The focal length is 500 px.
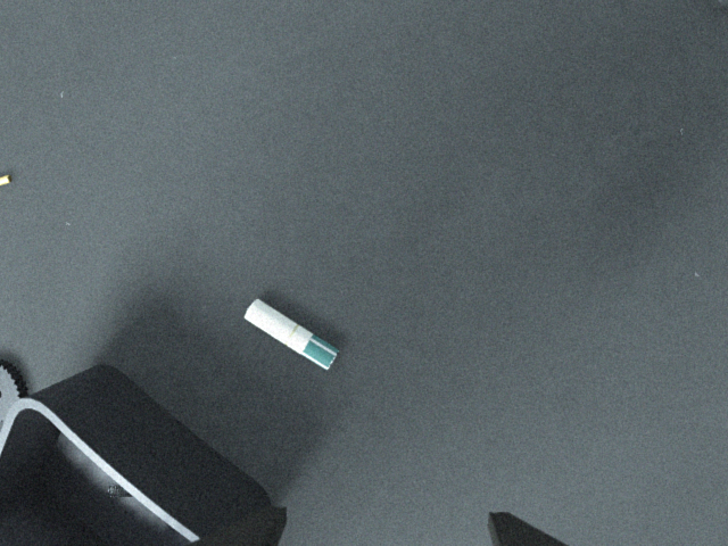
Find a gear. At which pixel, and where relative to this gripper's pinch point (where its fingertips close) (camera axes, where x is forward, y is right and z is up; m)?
[1, 387], offset (0.094, -0.219, 0.009)

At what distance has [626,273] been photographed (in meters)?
0.215

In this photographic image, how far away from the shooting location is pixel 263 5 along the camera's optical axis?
0.714 ft

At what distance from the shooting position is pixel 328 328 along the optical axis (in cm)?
22.7

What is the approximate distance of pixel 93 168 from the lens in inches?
9.06

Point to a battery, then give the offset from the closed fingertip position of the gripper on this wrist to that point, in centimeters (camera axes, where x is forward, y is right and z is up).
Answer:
[291,333], offset (7.6, -3.9, 4.9)

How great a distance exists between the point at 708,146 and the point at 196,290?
26.5cm

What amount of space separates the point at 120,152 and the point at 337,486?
19.9 cm

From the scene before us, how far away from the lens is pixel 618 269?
0.706ft

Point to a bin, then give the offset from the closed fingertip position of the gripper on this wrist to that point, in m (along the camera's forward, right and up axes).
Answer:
(130, 447), offset (0.051, -0.109, 0.000)

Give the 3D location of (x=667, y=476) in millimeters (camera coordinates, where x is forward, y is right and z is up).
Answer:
(221, 163, -110)

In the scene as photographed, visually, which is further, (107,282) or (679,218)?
(107,282)

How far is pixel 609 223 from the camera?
0.214 meters

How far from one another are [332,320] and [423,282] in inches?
1.75

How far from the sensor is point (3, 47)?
9.03 inches

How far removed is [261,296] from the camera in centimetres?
22.8

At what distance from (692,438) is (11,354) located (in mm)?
385

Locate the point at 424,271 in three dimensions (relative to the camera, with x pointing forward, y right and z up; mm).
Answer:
(222, 27, 1)
